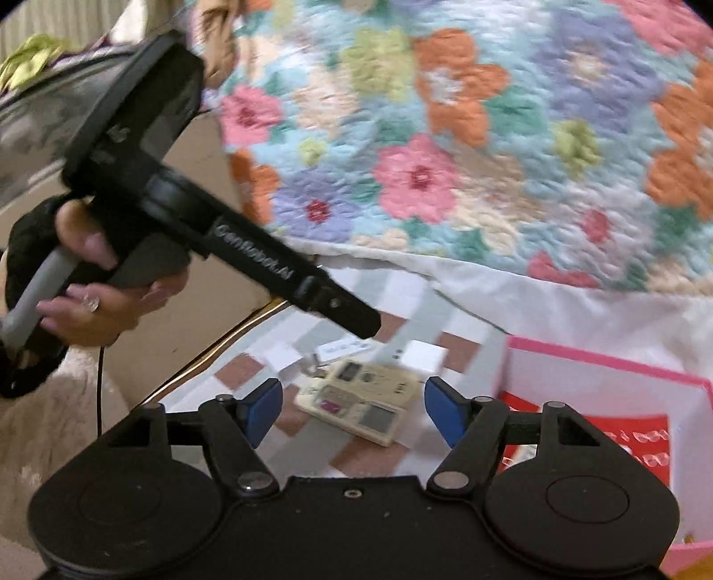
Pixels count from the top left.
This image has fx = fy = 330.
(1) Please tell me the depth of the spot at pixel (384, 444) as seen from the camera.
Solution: 36.3 centimeters
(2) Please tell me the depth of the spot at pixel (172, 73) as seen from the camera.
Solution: 10.4 centimeters
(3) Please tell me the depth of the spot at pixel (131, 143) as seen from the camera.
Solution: 10.7 centimeters
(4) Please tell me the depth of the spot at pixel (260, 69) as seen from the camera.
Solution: 51.7 centimeters
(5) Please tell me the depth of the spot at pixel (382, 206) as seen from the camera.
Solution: 54.7 centimeters
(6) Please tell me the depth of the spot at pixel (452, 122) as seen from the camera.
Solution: 37.9 centimeters
